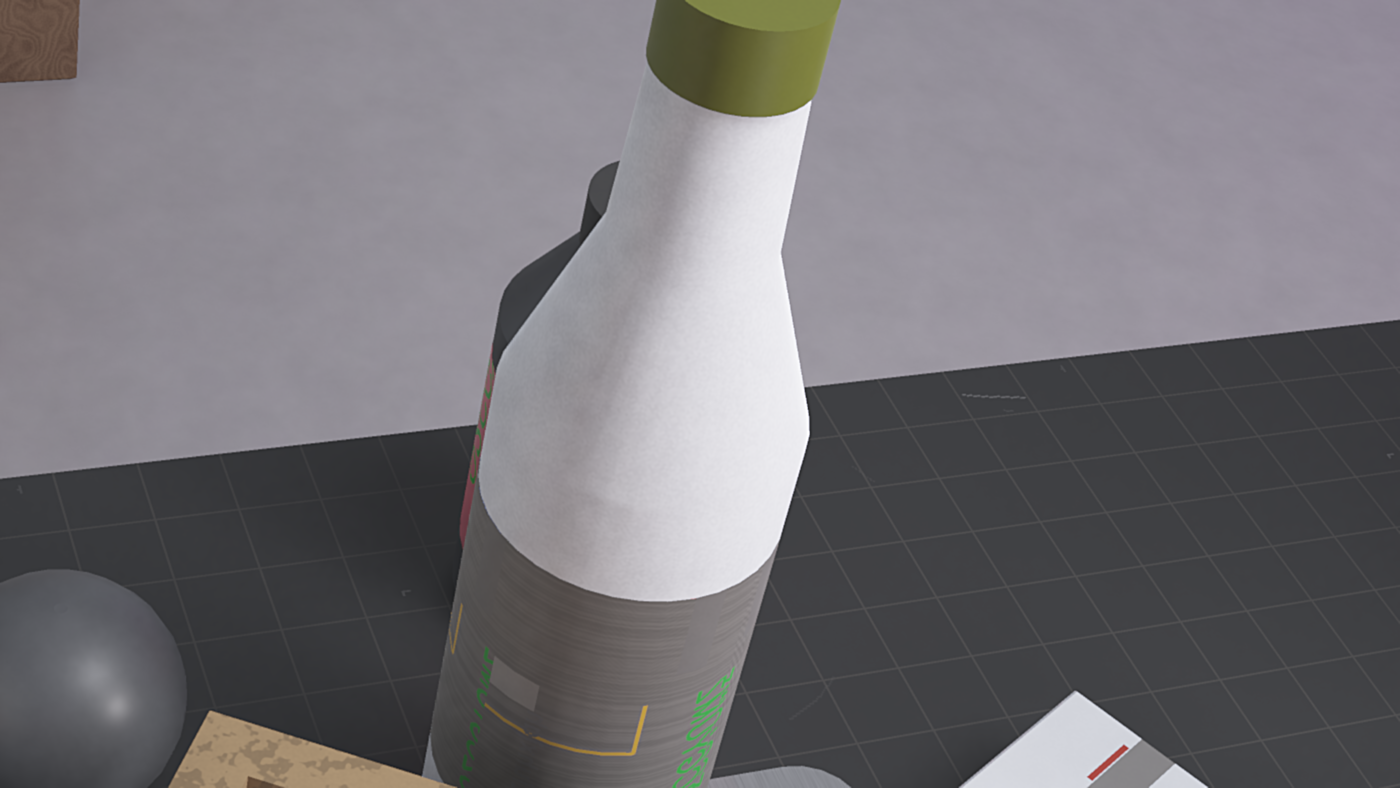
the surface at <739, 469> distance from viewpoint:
46.5 cm
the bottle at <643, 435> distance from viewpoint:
45.8 cm
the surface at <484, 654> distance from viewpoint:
50.3 cm
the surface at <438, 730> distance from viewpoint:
53.2 cm
